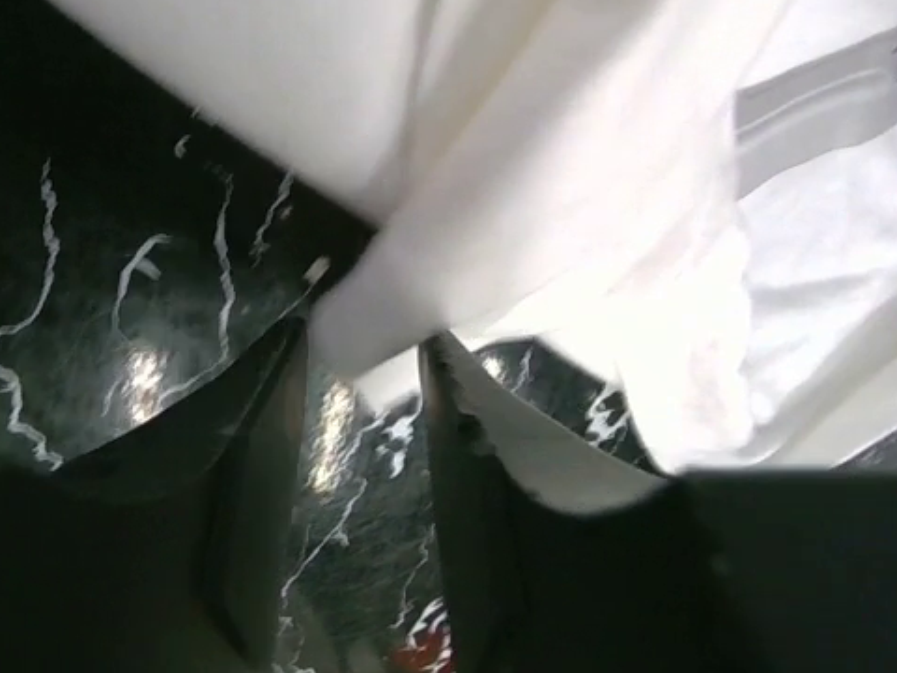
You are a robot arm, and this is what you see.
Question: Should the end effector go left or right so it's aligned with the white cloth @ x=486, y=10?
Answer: right

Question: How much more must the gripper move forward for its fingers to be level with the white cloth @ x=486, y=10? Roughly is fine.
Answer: about 4 centimetres

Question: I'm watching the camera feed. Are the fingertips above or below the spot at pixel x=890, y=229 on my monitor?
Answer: below

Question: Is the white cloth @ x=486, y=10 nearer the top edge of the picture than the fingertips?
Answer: yes

